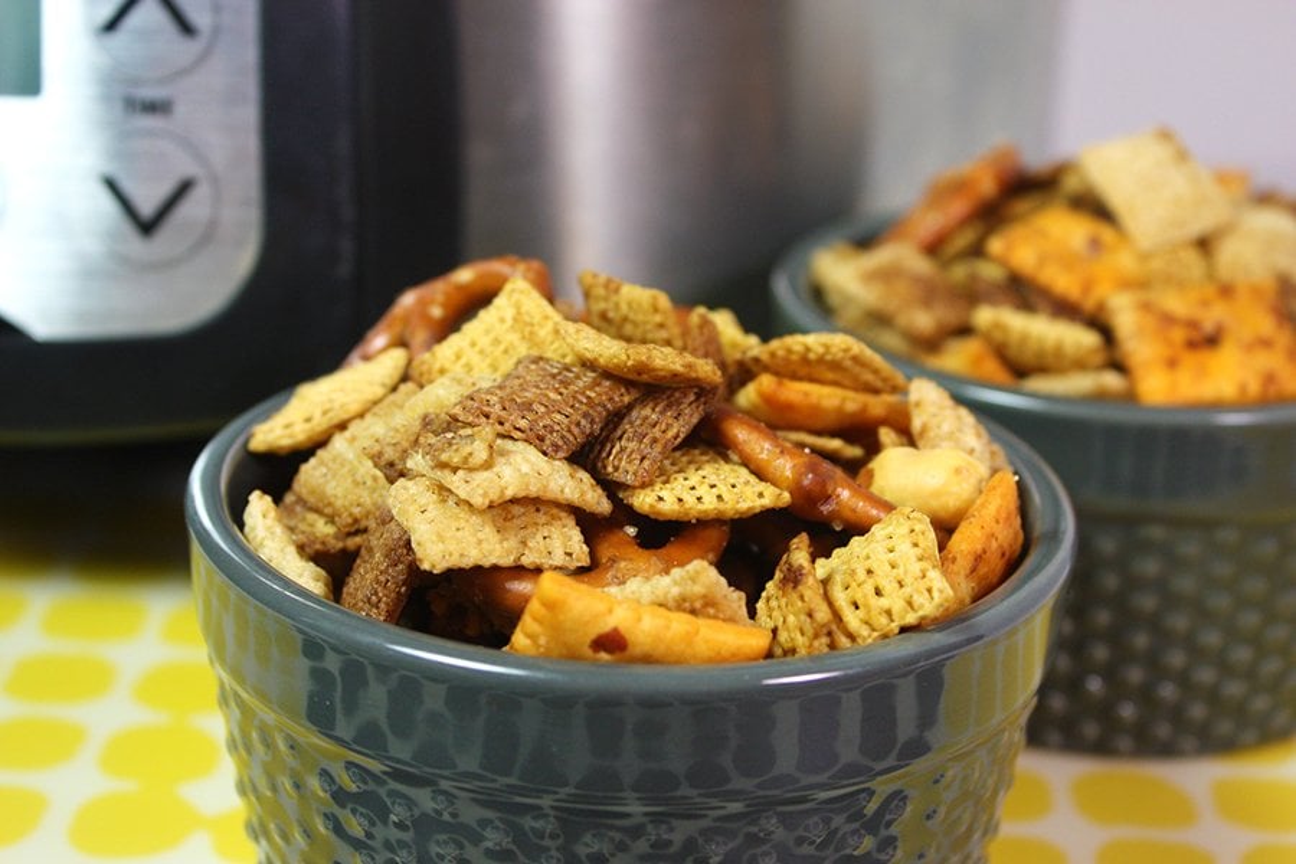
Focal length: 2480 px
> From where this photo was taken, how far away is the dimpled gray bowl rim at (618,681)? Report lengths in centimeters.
26.7cm
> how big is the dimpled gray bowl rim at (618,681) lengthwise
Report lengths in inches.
3.6in
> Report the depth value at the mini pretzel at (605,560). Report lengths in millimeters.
296mm
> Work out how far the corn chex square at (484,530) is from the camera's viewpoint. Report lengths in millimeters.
287mm
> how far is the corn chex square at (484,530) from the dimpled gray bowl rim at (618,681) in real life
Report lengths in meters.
0.030m
